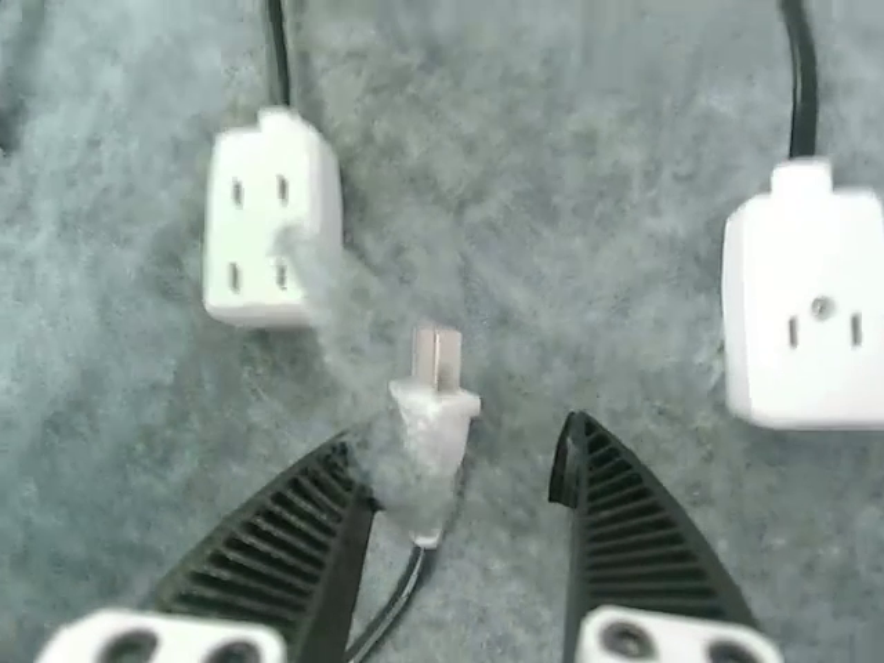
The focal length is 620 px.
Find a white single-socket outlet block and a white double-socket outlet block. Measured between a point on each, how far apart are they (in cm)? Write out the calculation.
White single-socket outlet block: pixel (805, 311), depth: about 12.6 cm
White double-socket outlet block: pixel (268, 228), depth: about 15.2 cm
Offset across the image: about 11.8 cm
Depth offset = 15.2 - 12.6 = 2.6 cm
Distance = sqrt(offset across the image^2 + depth offset^2) = sqrt(11.8^2 + 2.6^2) = 12.1 cm
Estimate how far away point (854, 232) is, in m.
0.127
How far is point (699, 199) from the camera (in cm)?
15.4
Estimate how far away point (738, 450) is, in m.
0.144
